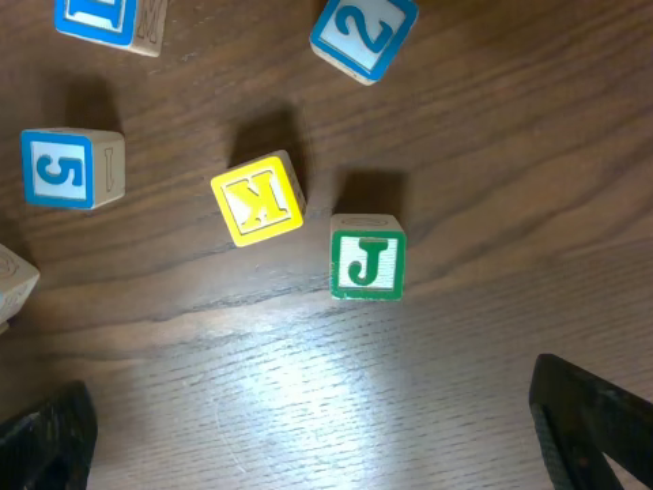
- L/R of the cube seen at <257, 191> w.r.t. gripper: Left
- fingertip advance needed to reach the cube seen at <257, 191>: 96 mm
